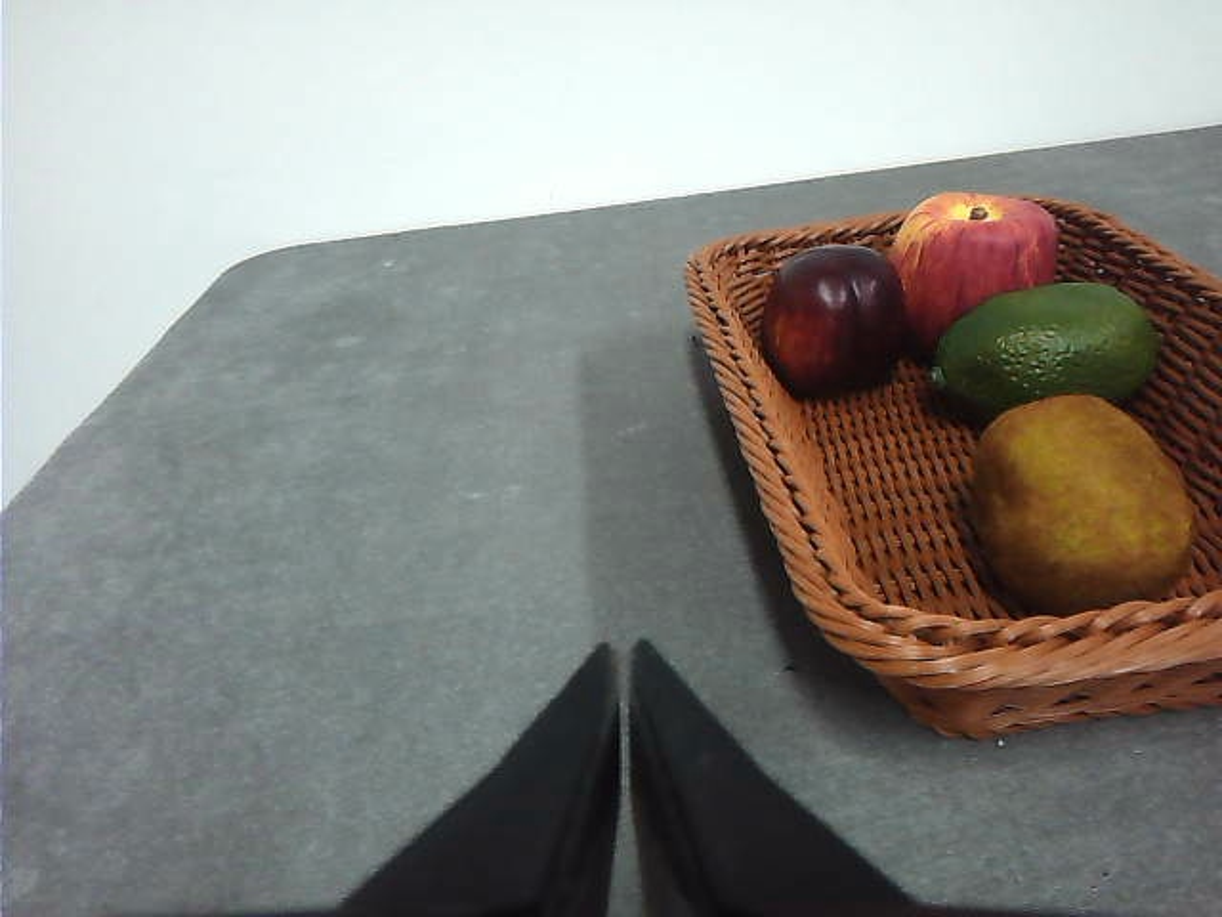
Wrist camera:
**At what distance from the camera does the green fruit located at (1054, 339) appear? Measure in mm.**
319 mm

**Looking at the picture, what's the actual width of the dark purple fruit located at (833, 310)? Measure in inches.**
2.3 in

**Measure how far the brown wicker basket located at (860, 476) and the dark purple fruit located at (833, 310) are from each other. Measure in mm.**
71 mm

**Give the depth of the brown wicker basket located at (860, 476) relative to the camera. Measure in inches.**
13.1 in

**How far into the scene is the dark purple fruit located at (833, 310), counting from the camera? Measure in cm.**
35.5 cm

